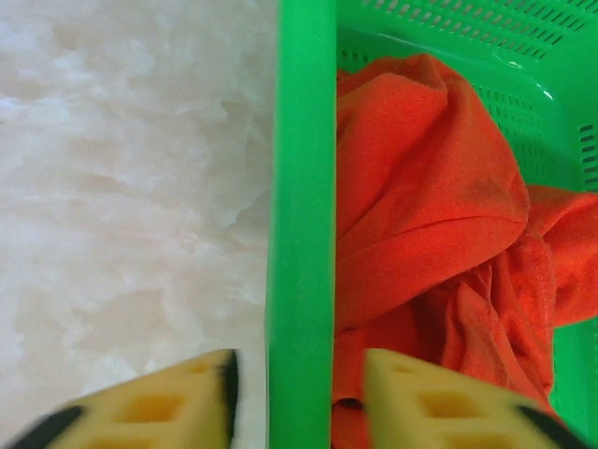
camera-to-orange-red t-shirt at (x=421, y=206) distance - 13.0 centimeters
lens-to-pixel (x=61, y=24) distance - 16.0 centimeters
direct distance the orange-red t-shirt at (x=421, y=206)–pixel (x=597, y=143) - 20.4 centimeters
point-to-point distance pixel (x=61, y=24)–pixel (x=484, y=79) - 23.6 centimeters
